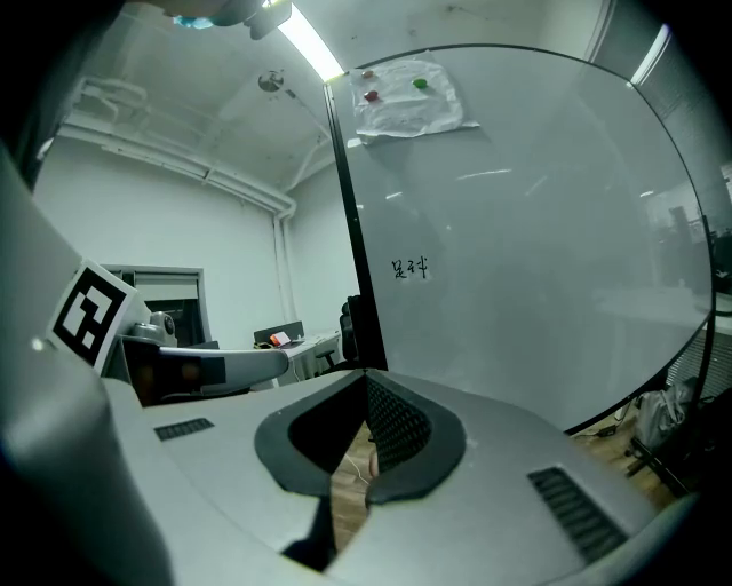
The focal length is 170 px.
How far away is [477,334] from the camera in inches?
8.10

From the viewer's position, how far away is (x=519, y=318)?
0.187 meters

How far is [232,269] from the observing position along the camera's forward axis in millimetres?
1869

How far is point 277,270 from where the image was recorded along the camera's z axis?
8.201 feet

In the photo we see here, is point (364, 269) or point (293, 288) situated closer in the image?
point (364, 269)

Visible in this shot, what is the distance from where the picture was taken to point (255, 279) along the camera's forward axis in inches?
84.50

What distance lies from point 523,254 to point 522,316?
0.083m

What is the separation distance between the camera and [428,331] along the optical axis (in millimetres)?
227

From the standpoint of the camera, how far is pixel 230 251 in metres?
1.871

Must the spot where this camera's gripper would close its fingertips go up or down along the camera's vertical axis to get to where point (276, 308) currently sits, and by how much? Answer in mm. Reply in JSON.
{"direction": "down", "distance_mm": 221}

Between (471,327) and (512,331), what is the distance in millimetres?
60

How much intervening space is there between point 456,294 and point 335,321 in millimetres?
2315

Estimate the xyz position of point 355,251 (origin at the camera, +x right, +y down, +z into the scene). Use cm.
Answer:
(-1.8, -5.8, 25.9)

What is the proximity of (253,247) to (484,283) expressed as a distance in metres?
2.729

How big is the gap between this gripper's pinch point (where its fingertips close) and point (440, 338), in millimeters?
158

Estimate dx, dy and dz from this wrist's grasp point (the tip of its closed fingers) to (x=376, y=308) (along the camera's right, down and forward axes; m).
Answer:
(0.021, -0.026, 0.142)

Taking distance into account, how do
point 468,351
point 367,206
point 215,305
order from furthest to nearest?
1. point 215,305
2. point 367,206
3. point 468,351

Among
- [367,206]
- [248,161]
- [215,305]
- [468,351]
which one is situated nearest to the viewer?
[468,351]

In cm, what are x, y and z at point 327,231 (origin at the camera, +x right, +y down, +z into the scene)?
(-58.3, -86.2, 247.3)

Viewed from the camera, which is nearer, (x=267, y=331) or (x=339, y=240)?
(x=267, y=331)

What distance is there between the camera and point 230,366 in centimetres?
9.9

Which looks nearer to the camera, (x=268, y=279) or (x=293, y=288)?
(x=268, y=279)

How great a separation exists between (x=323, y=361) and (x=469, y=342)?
268.6 centimetres

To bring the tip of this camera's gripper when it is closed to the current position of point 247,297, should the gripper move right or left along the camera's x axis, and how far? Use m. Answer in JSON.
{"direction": "left", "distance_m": 1.541}

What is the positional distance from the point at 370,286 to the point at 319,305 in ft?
7.790

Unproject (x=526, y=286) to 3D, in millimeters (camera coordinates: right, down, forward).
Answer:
(214, -4, 184)

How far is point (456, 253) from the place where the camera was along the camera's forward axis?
213 millimetres
